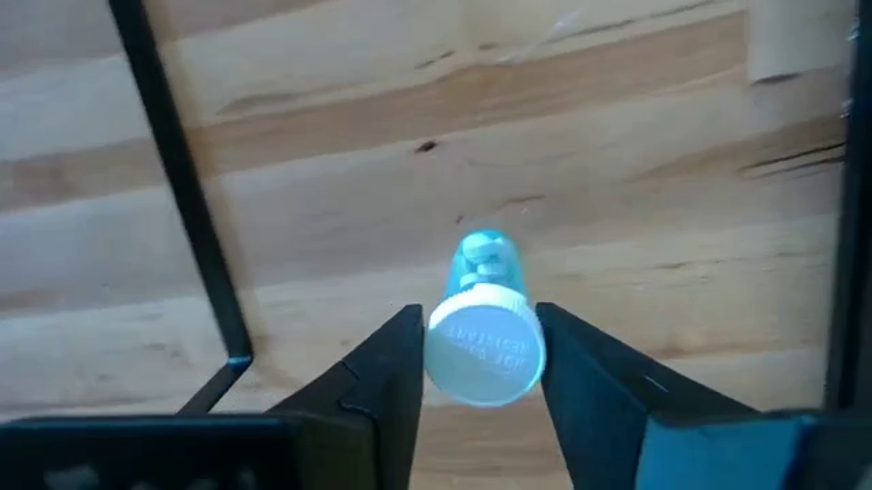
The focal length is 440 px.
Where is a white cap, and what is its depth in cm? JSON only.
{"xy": [485, 340], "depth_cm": 9.2}
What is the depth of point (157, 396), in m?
0.191
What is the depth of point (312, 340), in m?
0.173
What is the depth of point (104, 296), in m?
0.178
